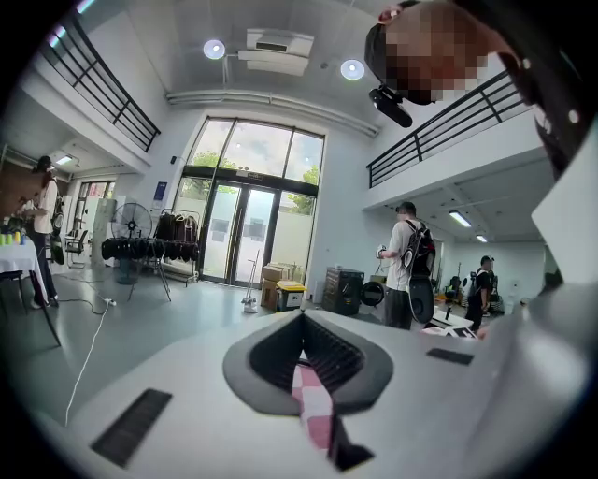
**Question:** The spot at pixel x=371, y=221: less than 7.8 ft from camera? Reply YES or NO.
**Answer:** NO.

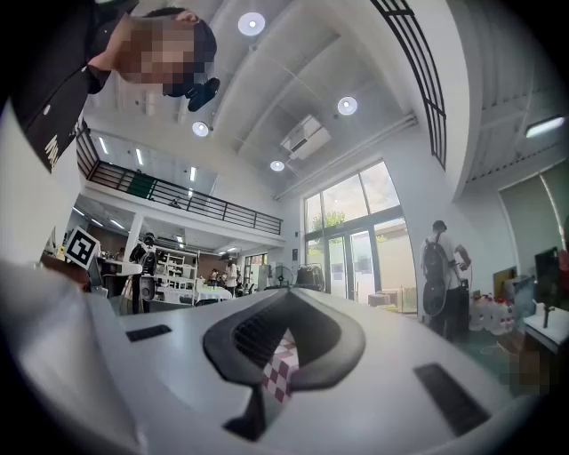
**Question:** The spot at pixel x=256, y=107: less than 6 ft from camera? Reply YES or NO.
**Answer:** NO.

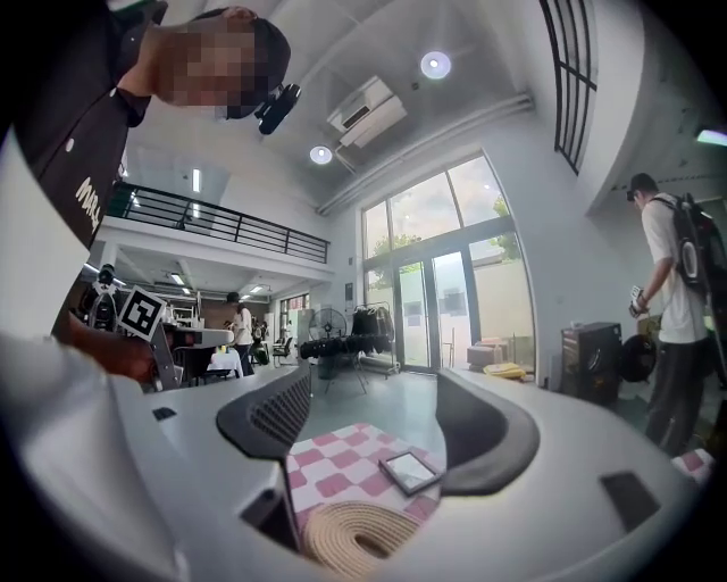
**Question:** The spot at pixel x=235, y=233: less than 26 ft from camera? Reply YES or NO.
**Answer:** YES.

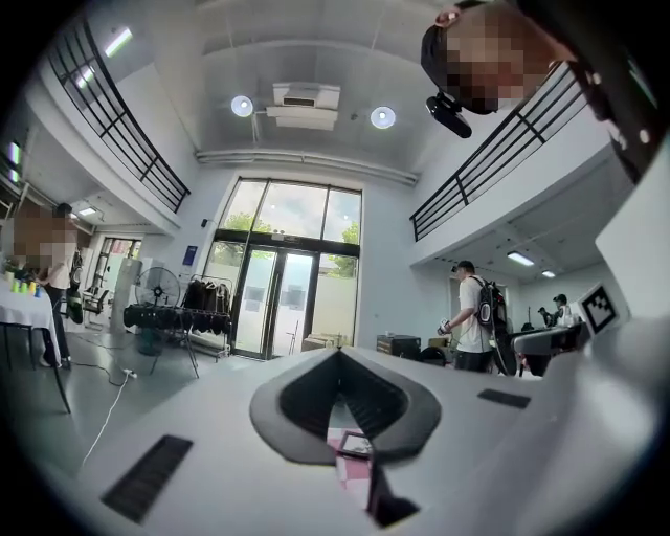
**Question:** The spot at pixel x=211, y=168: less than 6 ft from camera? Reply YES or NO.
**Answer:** NO.

